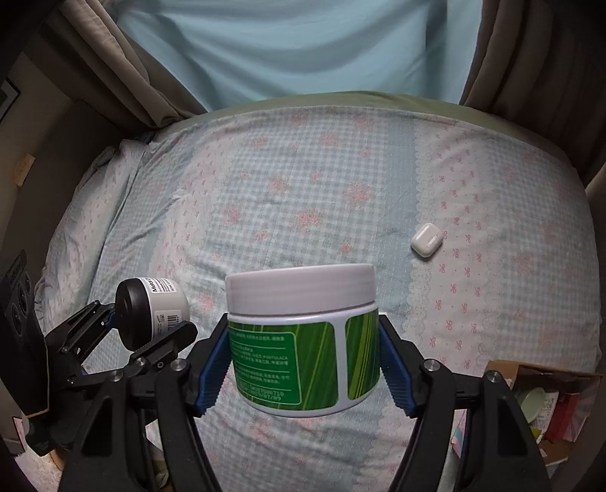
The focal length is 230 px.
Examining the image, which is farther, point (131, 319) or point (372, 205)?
point (372, 205)

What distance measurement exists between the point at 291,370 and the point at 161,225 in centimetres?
62.6

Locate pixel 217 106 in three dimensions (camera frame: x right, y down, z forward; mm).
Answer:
(-416, -734, 891)

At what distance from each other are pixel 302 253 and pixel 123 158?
83.6cm

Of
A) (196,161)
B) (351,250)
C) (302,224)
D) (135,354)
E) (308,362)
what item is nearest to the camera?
(308,362)

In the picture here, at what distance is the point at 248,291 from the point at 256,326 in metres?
0.012

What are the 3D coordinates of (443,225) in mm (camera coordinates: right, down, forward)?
(251, -58, 361)

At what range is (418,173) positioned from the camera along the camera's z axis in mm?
401

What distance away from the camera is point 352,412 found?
31.1 centimetres

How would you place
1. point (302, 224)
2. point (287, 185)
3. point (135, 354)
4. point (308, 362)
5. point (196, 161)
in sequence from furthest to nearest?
point (196, 161), point (287, 185), point (302, 224), point (135, 354), point (308, 362)

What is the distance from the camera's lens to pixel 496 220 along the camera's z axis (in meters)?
0.329

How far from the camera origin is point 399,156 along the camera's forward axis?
42.3 centimetres

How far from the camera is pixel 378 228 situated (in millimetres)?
394

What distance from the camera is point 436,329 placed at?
318mm

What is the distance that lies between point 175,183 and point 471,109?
88.3 cm

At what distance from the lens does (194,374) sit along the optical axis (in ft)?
0.230

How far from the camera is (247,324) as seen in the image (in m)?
0.078

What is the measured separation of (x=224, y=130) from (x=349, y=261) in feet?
1.749

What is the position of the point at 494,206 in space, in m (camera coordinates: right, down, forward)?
(0.377, -0.104, 0.338)

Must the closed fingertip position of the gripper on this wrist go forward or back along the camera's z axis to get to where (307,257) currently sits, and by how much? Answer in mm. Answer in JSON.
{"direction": "forward", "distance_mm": 284}

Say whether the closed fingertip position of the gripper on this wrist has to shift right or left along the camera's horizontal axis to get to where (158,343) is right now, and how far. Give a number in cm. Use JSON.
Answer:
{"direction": "left", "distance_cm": 9.3}

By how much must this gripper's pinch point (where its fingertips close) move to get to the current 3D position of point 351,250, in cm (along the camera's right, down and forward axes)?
(8.2, -5.0, 26.8)

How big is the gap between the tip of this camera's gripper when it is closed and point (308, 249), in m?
0.293

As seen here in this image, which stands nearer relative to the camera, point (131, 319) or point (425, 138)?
point (131, 319)

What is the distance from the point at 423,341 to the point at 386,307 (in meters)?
0.086

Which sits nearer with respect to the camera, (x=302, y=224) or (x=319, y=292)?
(x=319, y=292)

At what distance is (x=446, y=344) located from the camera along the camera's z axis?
305mm
